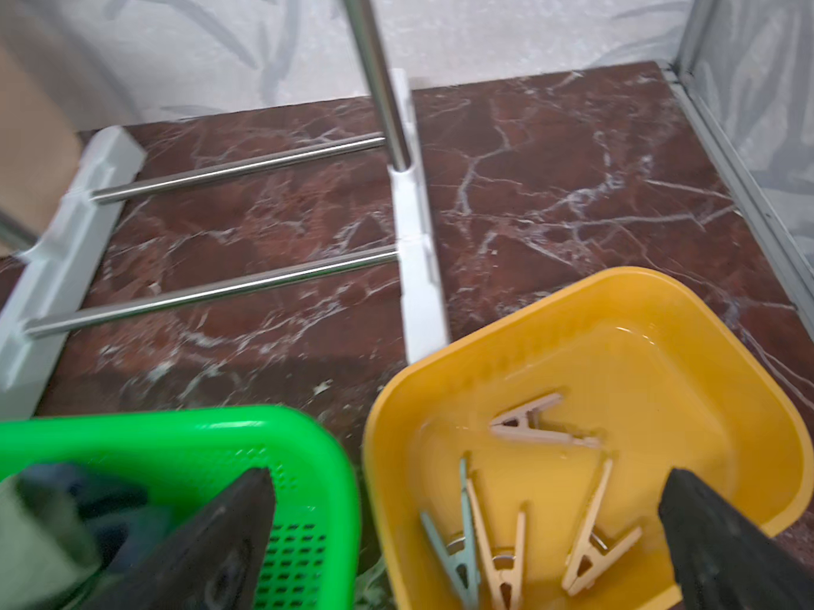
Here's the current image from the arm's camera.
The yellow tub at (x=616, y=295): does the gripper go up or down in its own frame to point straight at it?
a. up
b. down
b. down

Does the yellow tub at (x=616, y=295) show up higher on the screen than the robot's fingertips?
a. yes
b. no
a. yes

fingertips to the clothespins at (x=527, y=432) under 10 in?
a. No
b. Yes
b. Yes

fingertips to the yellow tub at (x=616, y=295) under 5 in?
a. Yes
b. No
b. No

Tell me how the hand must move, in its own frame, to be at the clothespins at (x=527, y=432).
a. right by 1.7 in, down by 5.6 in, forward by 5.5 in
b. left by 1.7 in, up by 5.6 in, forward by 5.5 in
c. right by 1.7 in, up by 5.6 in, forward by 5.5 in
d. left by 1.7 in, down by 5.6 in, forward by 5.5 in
a. right by 1.7 in, down by 5.6 in, forward by 5.5 in

